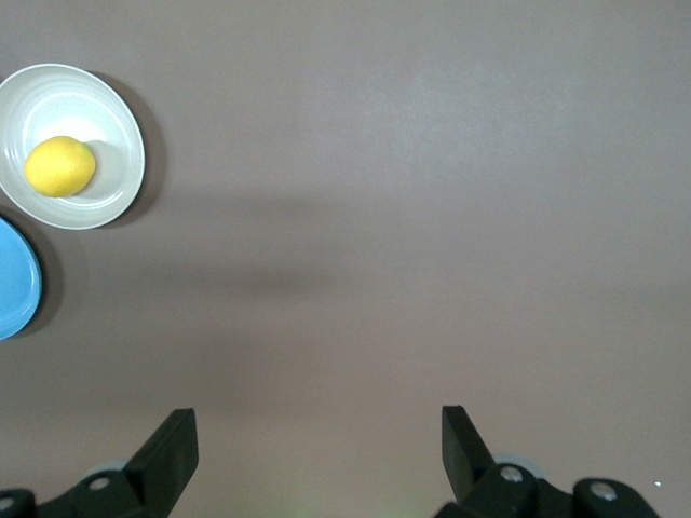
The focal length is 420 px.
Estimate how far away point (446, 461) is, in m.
0.142
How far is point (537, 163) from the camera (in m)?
0.523
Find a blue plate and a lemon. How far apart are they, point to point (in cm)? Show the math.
Blue plate: pixel (19, 272), depth ≈ 56.5 cm
Lemon: pixel (61, 164), depth ≈ 48.3 cm
Gap in the image plane ≈ 17.1 cm
Depth gap = 56.5 - 48.3 = 8.2 cm
Distance = sqrt(gap in the image plane^2 + depth gap^2) = sqrt(17.1^2 + 8.2^2) = 19.0 cm
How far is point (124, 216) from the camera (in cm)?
55.4
